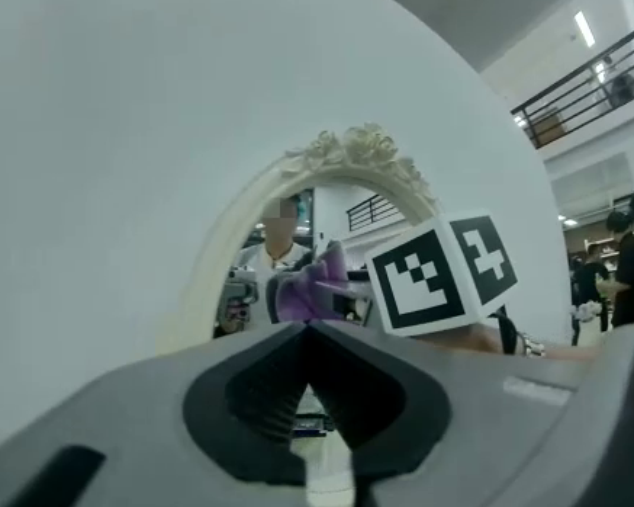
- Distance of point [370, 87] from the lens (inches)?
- 15.7 in.
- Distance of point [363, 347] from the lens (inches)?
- 3.3 in.
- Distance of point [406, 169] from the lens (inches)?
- 14.4 in.
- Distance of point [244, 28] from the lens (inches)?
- 11.3 in.
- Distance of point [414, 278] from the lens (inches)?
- 5.1 in.
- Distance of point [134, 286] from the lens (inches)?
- 8.2 in.
